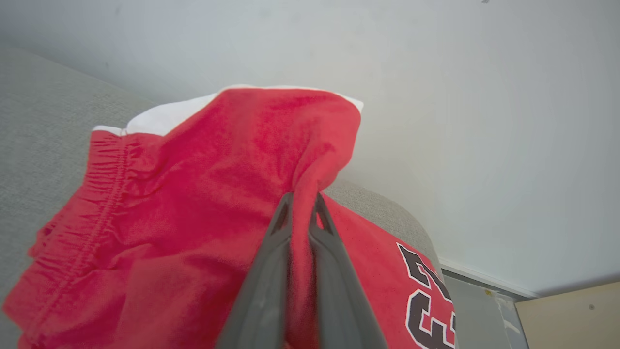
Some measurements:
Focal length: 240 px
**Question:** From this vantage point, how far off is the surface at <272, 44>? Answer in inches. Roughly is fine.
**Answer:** 12

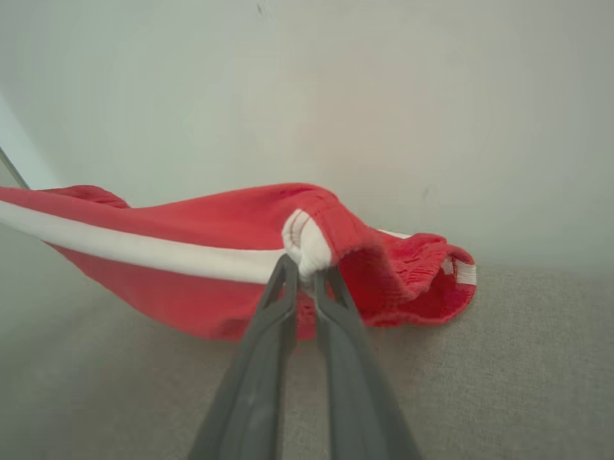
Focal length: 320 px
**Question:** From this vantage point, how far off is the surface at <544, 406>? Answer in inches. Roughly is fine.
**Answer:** 6

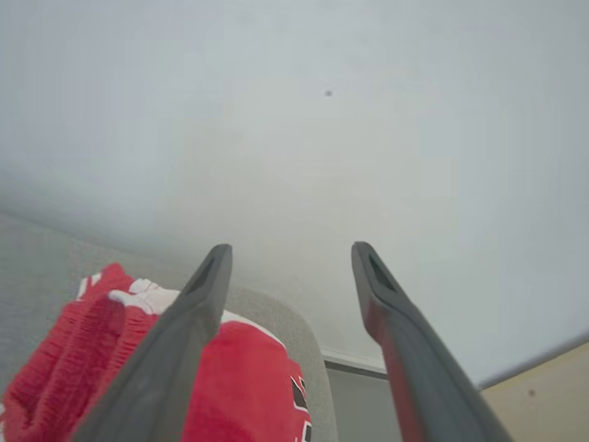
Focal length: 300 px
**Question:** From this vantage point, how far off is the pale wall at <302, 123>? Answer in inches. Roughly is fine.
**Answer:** 14

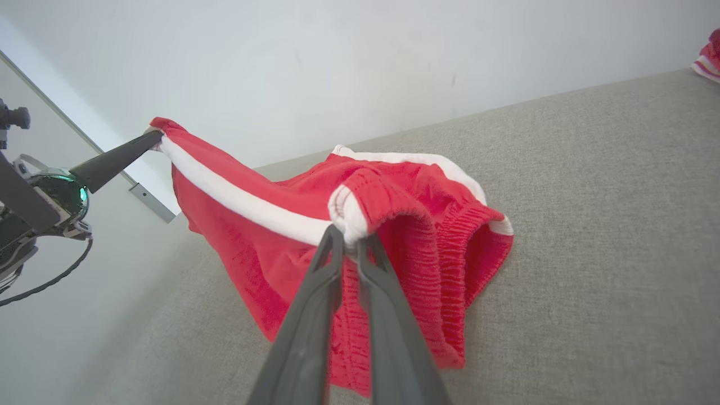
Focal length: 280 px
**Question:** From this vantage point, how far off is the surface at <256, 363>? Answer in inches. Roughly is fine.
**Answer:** 8

